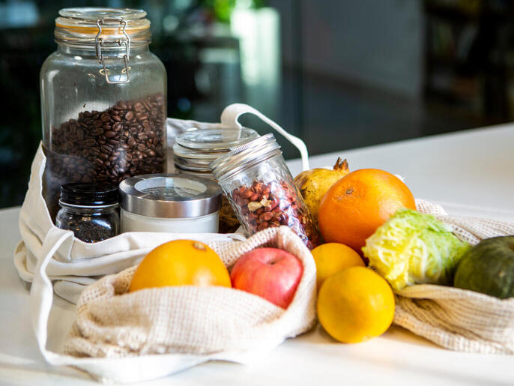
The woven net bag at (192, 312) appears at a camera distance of 976 millimetres.
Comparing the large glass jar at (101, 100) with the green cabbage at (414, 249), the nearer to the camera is the green cabbage.
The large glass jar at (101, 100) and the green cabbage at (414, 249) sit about 427 millimetres from each other.
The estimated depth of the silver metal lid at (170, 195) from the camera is 1145 millimetres.
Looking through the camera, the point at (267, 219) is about 1142 millimetres away.
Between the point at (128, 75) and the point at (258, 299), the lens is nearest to the point at (258, 299).
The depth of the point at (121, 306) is 993 millimetres.
